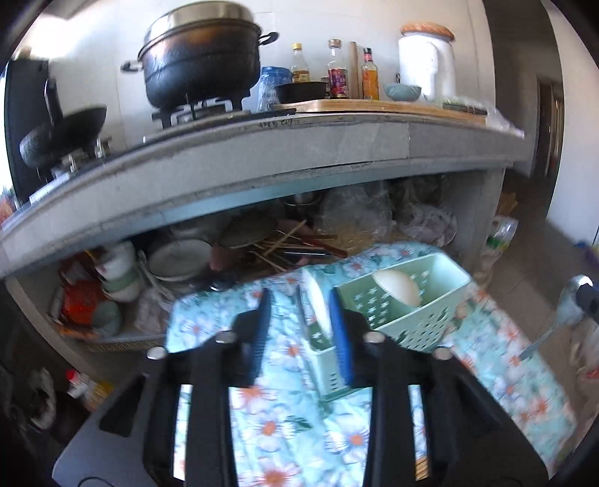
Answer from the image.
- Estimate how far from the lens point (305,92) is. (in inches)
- Roughly 21.1in.
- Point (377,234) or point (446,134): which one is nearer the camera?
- Point (446,134) is in front.
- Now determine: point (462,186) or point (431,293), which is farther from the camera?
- That's point (462,186).
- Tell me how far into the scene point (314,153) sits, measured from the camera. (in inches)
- 10.7in or so.
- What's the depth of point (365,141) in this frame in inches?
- That's 11.1in.
